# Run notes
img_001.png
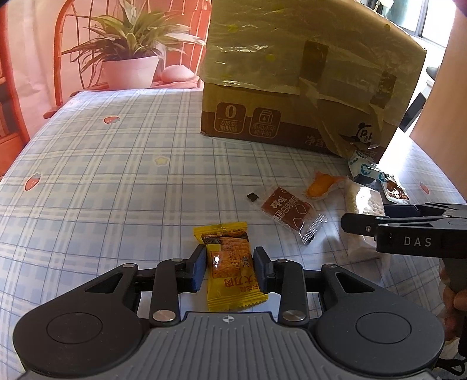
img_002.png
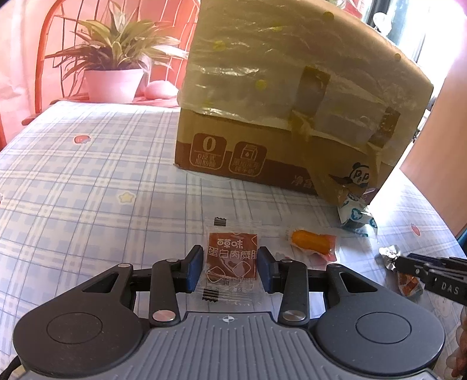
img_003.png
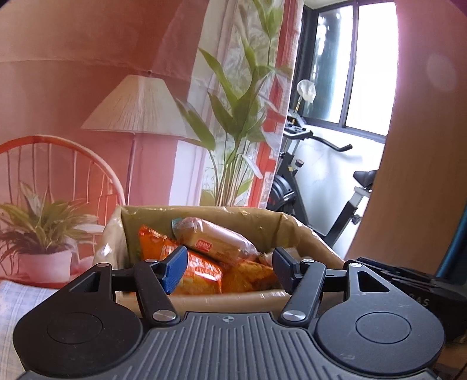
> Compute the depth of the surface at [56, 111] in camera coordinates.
285 millimetres
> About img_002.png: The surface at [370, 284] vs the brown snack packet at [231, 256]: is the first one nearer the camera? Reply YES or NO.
YES
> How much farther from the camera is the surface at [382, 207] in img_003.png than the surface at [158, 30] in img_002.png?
173 millimetres
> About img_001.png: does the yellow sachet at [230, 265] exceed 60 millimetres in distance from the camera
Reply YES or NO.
YES
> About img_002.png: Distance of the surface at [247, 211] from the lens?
228 millimetres
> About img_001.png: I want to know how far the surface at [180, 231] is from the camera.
180 millimetres
